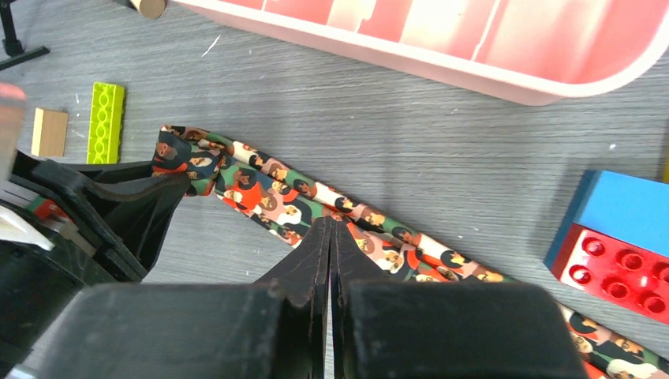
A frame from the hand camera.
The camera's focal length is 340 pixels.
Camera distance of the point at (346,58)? 25.7 cm
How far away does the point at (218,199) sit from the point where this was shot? 30.8 cm
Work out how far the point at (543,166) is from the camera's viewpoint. 21.5 cm
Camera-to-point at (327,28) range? 17.3 cm
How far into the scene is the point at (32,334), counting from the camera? 15.5 cm
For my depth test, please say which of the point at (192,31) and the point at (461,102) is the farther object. the point at (192,31)
